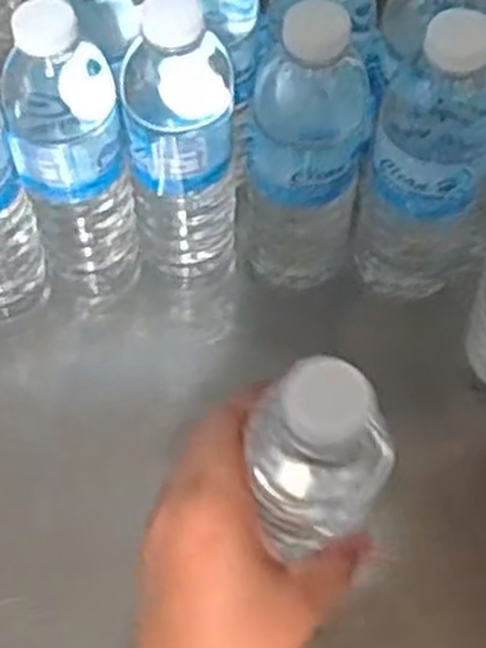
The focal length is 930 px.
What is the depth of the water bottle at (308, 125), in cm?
51.8
